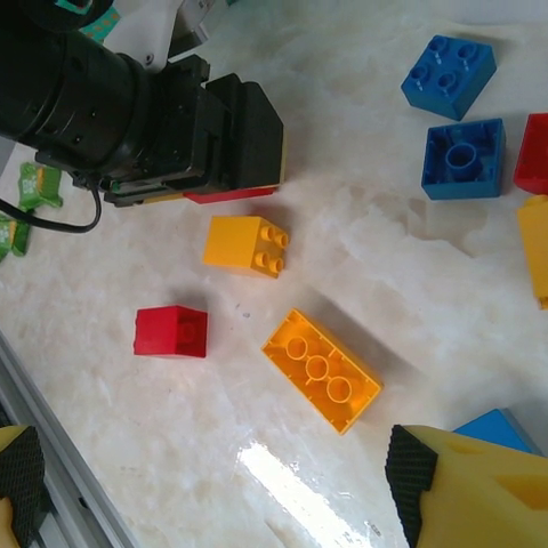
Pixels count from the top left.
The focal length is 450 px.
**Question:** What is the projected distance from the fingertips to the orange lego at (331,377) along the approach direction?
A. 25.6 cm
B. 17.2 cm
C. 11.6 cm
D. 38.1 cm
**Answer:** C

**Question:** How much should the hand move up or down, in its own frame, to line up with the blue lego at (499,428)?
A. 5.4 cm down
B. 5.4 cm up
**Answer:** A

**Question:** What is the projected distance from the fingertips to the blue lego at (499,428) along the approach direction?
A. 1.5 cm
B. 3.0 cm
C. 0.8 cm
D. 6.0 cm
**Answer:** D

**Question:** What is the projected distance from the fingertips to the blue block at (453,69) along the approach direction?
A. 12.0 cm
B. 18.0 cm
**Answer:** B

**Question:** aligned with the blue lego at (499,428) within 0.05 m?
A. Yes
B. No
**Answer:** B

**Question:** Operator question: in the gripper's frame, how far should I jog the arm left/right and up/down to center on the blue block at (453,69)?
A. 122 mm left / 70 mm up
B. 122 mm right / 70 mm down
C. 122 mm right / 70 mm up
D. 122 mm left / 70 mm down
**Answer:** C

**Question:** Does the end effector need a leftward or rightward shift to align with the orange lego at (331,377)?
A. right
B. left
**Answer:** A

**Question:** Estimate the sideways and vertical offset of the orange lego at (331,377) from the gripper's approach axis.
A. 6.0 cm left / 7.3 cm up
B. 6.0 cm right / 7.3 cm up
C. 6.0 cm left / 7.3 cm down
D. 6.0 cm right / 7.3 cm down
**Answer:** D

